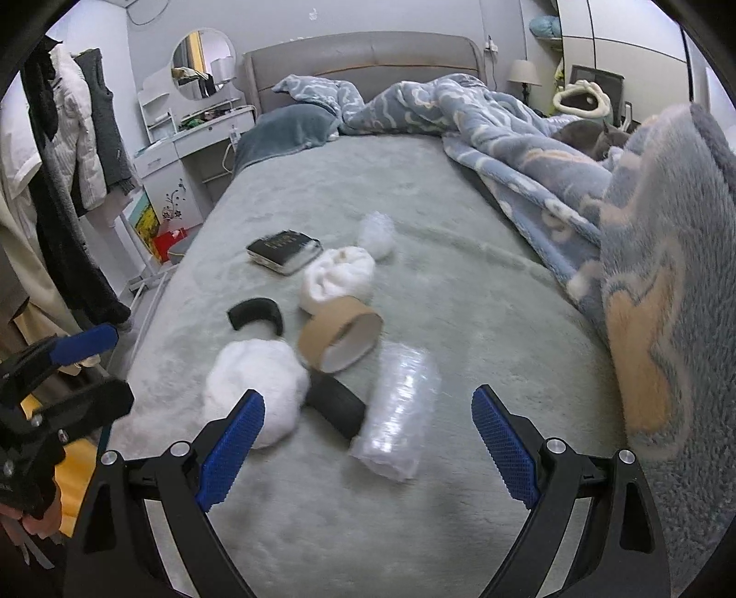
Prompt: Do you know how wide the cardboard tube is? Report lengths in inches.
Response: 2.0 in

